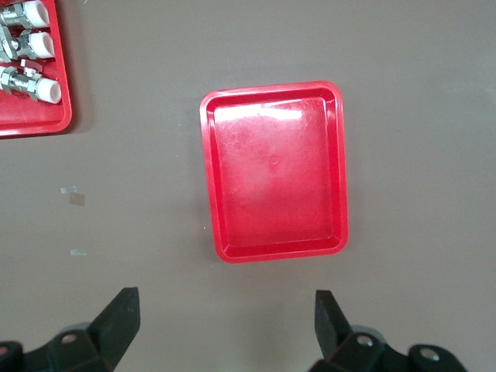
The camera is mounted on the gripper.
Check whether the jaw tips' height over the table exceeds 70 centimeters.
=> Nope
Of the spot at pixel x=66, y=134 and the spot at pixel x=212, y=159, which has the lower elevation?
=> The spot at pixel x=66, y=134
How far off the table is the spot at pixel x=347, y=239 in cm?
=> Approximately 3.1 centimeters
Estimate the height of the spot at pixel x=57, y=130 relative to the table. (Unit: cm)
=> Approximately 3.0 centimeters
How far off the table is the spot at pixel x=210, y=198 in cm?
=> Approximately 2.8 centimeters
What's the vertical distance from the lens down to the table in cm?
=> Approximately 59.6 centimeters
